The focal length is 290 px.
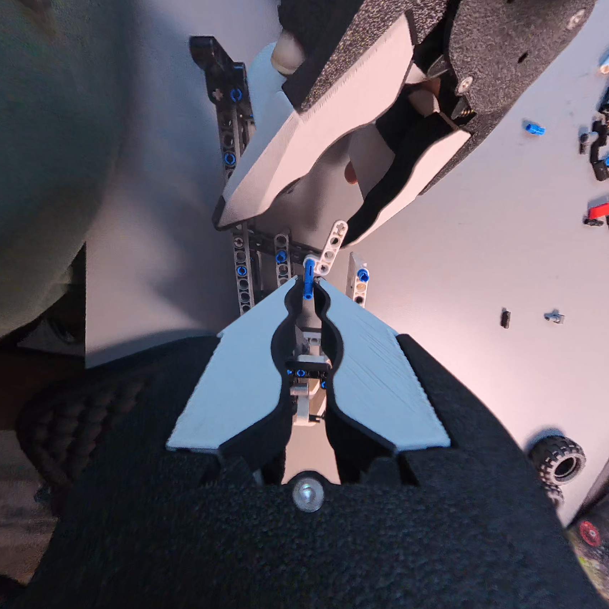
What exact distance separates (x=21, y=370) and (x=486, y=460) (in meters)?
0.38

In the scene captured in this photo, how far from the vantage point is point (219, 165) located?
0.20 meters

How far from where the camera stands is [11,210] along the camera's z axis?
0.520 feet

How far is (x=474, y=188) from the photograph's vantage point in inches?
9.00

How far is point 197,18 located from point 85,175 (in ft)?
0.38

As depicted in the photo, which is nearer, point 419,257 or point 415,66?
point 415,66

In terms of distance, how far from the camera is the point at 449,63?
0.334ft

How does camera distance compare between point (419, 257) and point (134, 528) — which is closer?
point (134, 528)

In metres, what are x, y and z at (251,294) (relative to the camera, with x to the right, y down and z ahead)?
(-0.030, -0.006, 0.168)

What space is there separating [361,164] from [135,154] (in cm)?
14.6

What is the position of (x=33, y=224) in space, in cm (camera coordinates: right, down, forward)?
(-15.6, -4.6, 17.2)

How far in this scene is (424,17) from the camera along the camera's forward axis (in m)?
0.09

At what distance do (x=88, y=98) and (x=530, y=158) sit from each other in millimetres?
306

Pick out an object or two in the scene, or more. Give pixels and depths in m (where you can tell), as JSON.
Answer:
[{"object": "small blue pin", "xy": [308, 280]}, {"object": "black tyre", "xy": [557, 459], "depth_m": 0.298}]

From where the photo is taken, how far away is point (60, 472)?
0.749 ft

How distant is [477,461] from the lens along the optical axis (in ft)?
0.20

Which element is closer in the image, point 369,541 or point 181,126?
point 369,541

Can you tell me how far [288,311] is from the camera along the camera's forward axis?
108 mm
